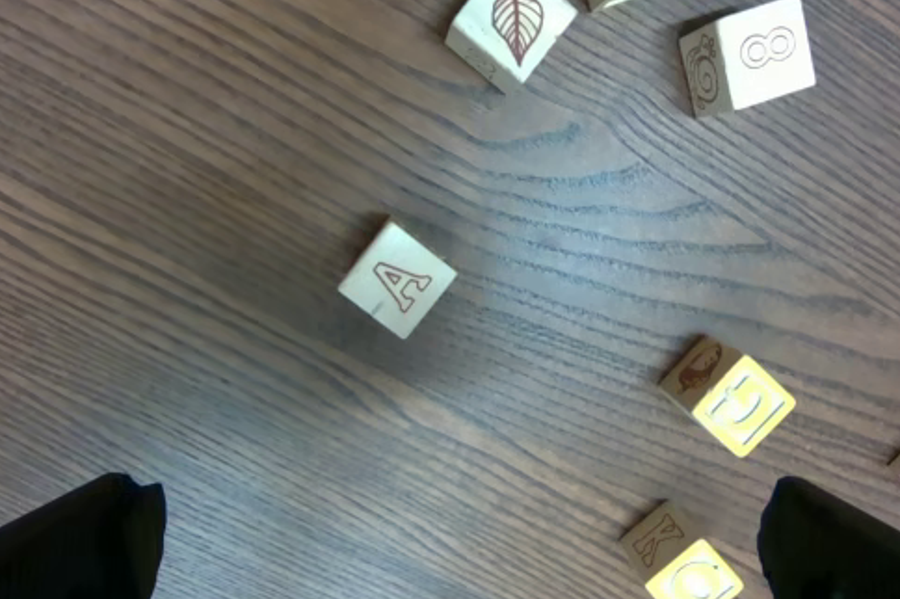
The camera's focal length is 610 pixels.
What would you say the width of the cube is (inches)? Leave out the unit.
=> 1.2
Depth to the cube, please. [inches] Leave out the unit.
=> 8.1
